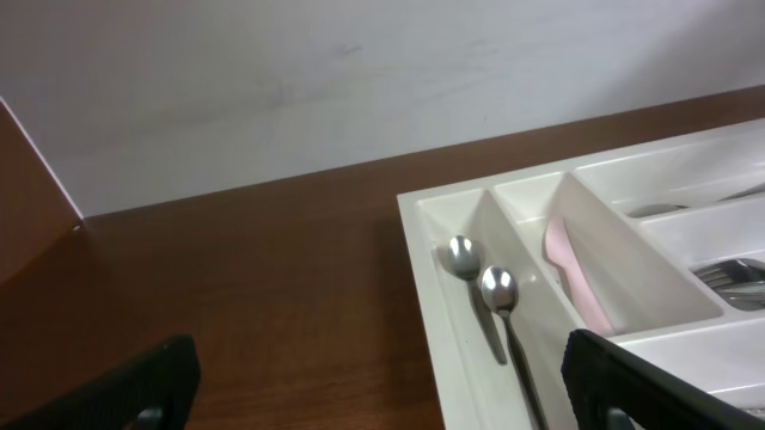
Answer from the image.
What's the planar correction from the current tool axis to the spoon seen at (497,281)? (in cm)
right: 9.2 cm / down: 11.2 cm
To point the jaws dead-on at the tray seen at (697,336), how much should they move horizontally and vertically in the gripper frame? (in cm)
right: 17.9 cm / down: 8.5 cm
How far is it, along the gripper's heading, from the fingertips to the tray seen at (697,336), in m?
0.096 m
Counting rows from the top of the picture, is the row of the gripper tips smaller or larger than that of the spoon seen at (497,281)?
larger
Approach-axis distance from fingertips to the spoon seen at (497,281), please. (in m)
0.187 m
